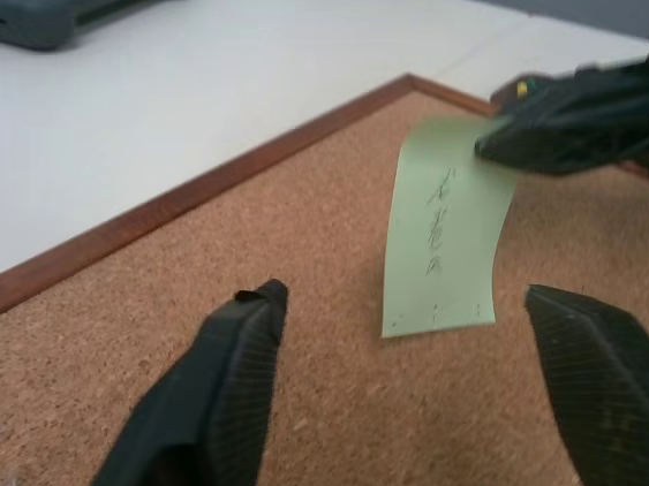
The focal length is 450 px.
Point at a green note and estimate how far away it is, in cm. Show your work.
Pixel: (452, 197)
Edge pixels: (434, 329), (464, 119)
Apparent size = √((464 - 434)² + (329 - 119)²) = 212 px
Physical size ≈ 7.5 cm
Distance from the camera = focal length × physical size / apparent size = 450 × 7.5 / 212 = 15.9 cm
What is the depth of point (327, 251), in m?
0.19
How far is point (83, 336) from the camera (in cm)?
15.3
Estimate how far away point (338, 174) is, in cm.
23.4
